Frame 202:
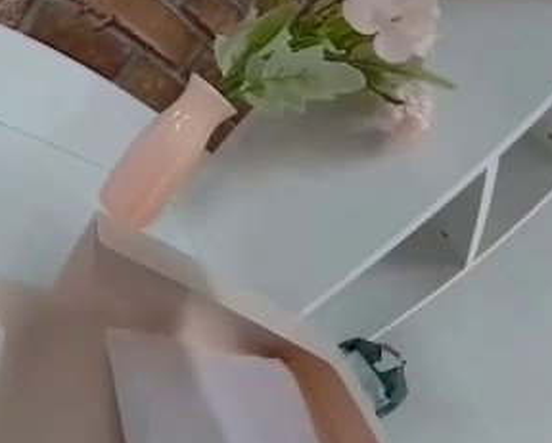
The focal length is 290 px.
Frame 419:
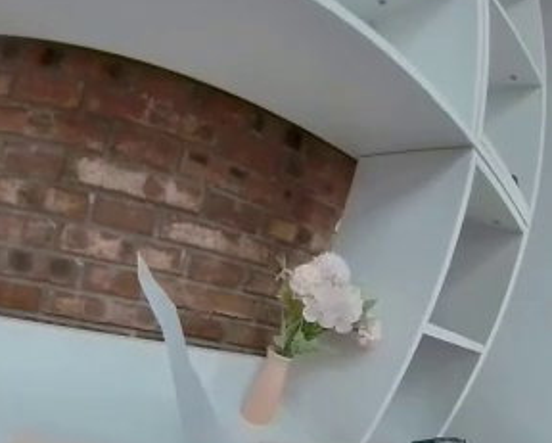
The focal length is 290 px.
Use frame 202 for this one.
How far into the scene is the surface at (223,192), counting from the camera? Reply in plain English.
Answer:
The surface at (223,192) appears at a camera distance of 31.8cm.
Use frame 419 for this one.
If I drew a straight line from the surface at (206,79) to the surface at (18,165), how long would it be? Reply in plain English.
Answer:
Going straight from the surface at (206,79) to the surface at (18,165) covers 32.4cm.
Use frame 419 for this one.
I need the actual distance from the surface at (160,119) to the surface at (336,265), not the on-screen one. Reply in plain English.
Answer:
From the surface at (160,119) to the surface at (336,265) it is 37.0cm.
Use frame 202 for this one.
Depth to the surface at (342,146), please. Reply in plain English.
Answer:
Looking through the camera, the surface at (342,146) is about 26.7cm away.
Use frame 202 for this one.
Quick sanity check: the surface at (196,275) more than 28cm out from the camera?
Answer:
No
